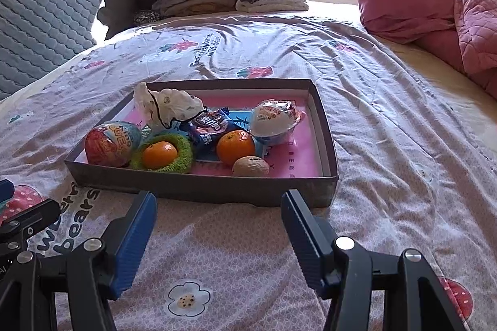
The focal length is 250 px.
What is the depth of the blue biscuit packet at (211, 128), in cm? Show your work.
Real size ≈ 5.4 cm
Edges: (191, 140), (230, 118)
Size in the image = √((230 - 191)² + (140 - 118)²) = 45 px
Depth = focal length · real size / size in the image = 250 · 5.4 / 45 = 30.0 cm
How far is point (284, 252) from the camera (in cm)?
17.3
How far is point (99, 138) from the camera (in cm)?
25.6
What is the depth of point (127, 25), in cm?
123.8
